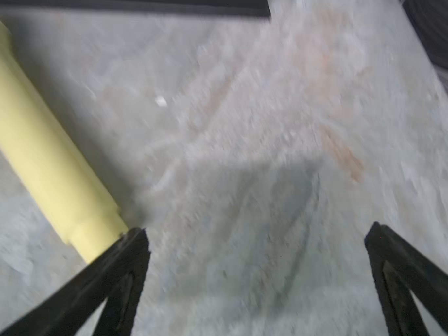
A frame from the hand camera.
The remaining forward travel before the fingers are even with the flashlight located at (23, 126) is 8cm.
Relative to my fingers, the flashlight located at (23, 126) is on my left.
